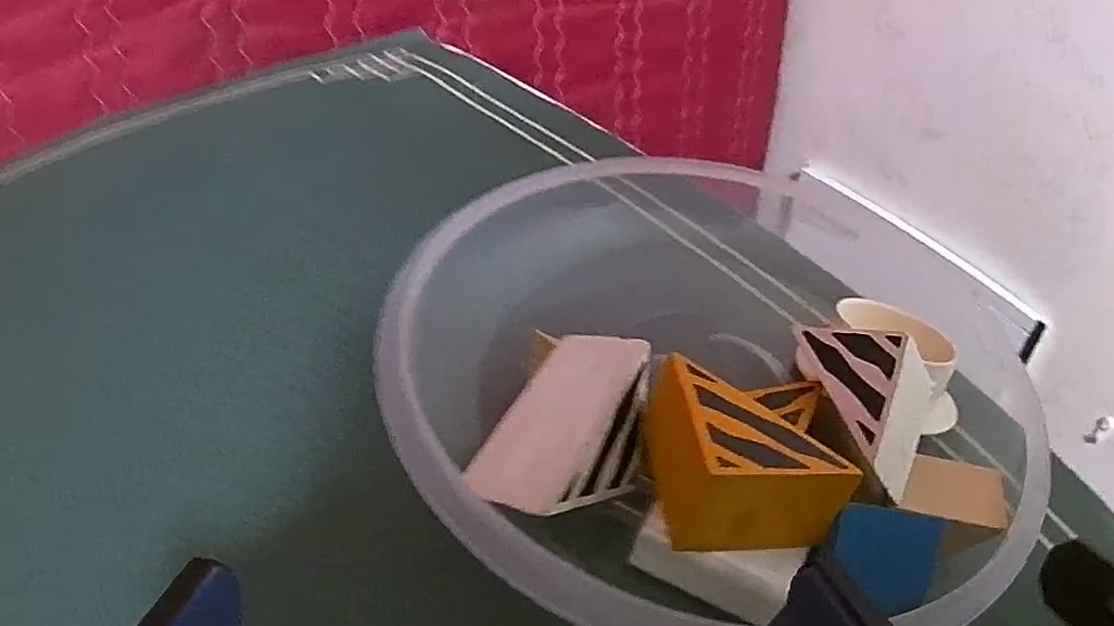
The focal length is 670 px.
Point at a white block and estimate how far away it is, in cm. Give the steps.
Position in the image: (553, 431)
Endpoints: (500, 416), (638, 434)
Apparent size = sqrt((638 - 500)**2 + (434 - 416)**2) = 139 px
Actual size ~ 3.8 cm
Distance = focal length * actual size / apparent size = 670 * 3.8 / 139 = 18.3 cm
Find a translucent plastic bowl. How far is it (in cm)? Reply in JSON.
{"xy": [422, 463], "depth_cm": 17.1}
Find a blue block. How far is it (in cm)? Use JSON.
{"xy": [889, 556], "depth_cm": 14.8}
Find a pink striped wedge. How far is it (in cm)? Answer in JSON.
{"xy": [857, 382], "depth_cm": 18.0}
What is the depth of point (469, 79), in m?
0.453
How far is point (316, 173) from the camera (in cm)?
35.1
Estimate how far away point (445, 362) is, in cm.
21.0
